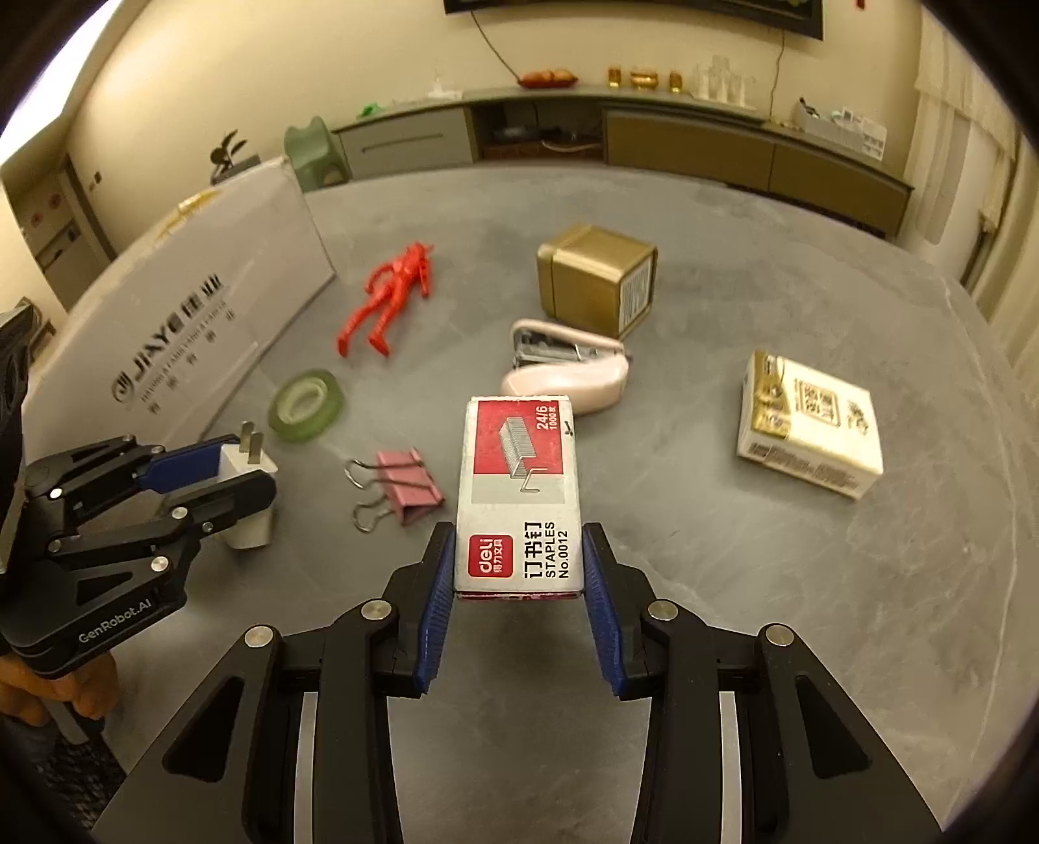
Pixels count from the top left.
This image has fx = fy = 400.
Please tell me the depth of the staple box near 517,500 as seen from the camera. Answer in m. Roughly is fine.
0.12

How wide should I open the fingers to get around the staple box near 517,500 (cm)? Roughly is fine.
4

